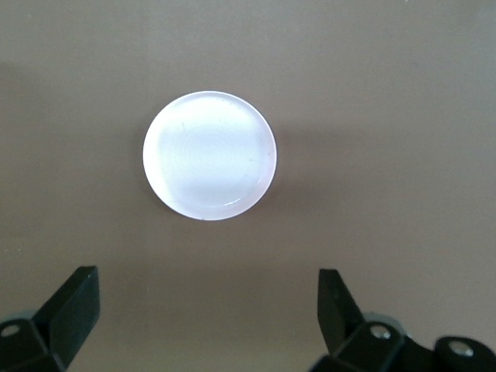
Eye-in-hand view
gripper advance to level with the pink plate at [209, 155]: 37.6 cm
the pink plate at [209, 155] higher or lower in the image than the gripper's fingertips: Higher
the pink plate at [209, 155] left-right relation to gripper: Left
